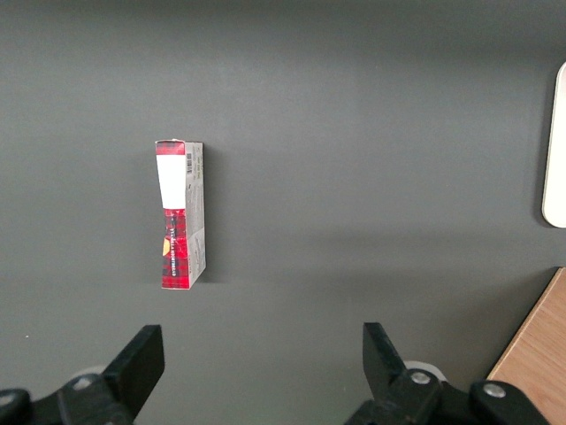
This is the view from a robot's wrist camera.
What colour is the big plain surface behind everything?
Grey

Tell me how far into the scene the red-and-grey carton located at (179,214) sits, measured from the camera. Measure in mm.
457 mm

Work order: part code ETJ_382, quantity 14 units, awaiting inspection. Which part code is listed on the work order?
The part code listed is ETJ_382.

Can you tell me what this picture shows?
A small patterned carton lies on a plain surface, with black gripper fingers at the bottom and parts of a white object and a wood-grained object at the right edge.

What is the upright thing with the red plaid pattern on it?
A small carton

